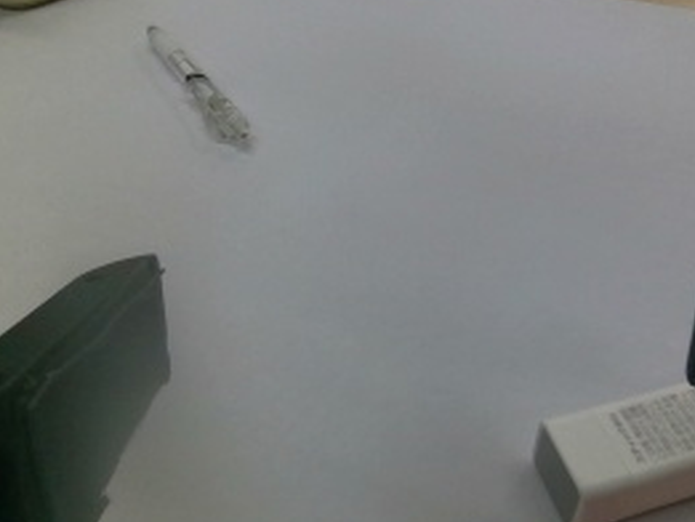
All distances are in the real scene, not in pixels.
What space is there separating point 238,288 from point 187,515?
2.87 inches

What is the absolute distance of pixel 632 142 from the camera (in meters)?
0.243

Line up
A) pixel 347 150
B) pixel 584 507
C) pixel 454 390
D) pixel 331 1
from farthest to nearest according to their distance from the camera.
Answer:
pixel 331 1 > pixel 347 150 > pixel 454 390 > pixel 584 507

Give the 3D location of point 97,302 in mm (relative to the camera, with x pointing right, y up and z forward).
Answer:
(-31, -5, 73)

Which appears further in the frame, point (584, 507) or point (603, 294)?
point (603, 294)

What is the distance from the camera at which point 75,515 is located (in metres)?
0.065

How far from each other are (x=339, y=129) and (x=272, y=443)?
15.5cm

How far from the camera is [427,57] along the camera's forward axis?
312 mm

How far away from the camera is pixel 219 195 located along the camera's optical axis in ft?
0.751

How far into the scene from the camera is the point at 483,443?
0.147 metres

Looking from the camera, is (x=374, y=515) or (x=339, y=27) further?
(x=339, y=27)

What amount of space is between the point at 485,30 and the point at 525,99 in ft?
0.277

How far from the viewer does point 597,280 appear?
0.186m

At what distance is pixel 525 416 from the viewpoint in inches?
5.97

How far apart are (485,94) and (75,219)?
19.2 centimetres

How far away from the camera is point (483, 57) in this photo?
0.309m

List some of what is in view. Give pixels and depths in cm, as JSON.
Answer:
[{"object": "eraser", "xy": [643, 448], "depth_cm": 12.2}]

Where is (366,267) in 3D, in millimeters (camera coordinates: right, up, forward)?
(7, -2, 195)
